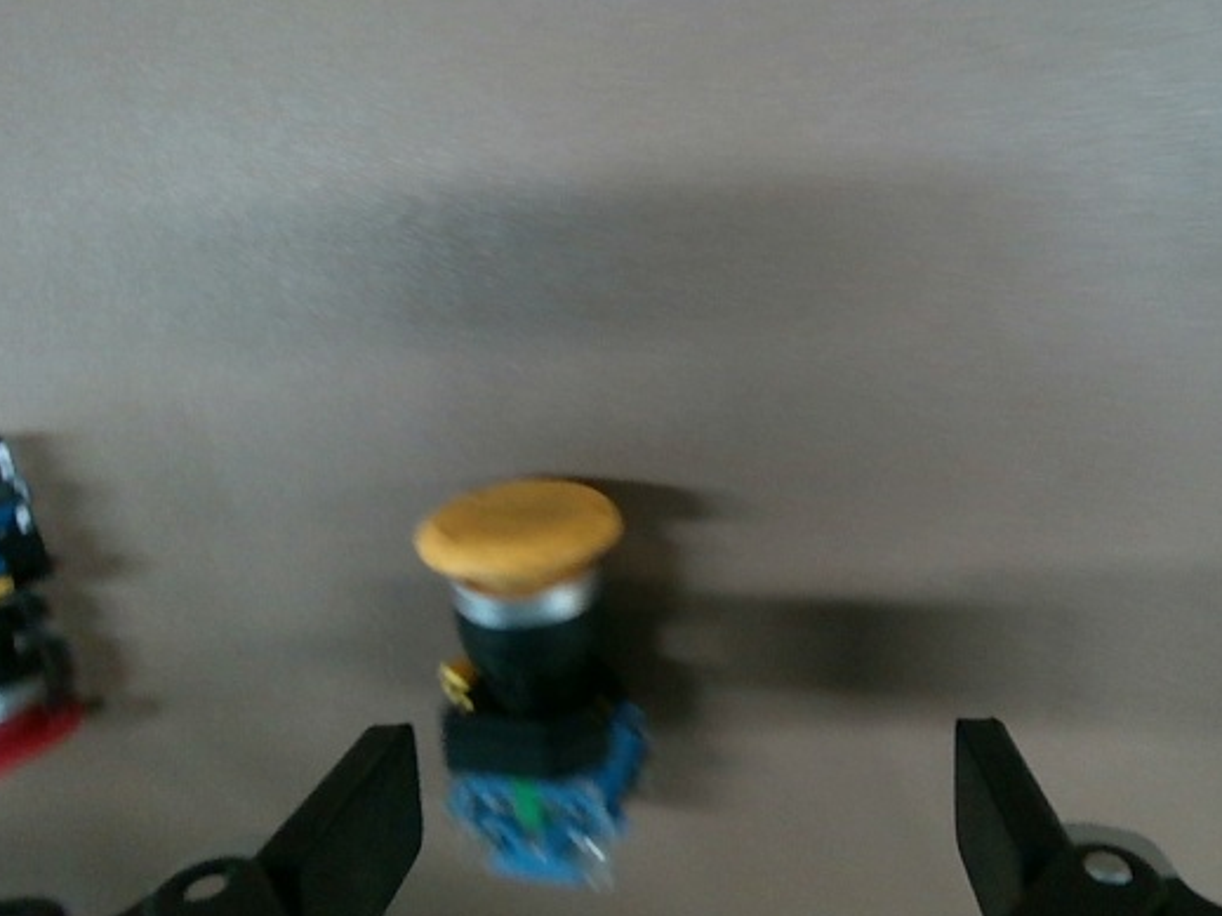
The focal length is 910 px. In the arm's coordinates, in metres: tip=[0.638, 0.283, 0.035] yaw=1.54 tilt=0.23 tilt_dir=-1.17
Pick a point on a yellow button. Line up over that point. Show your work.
Yellow button: pixel (514, 538)
Spot straight below the gripper: (730, 645)
Gap right in the image ≈ -0.034 m
Gap up in the image ≈ 0.034 m
Image right, in the arm's axes = (cos(yaw), sin(yaw)) = (cos(1.54), sin(1.54)) = (0.031, 1.000)
Image up, in the arm's axes = (-sin(yaw), cos(yaw)) = (-1.000, 0.031)
Move = gap right × image right + gap up × image up = -0.034 × (0.031, 1.000) + 0.034 × (-1.000, 0.031) = (-0.035, -0.033) m
Goal = tip + move = (0.638, 0.283) + (-0.035, -0.033) = (0.603, 0.250) m
Length of the move = √((-0.035)² + (-0.033)²) = 0.048 m
Lined up before the move (within 0.02 m)? 0.048 ≥ 0.02, so no
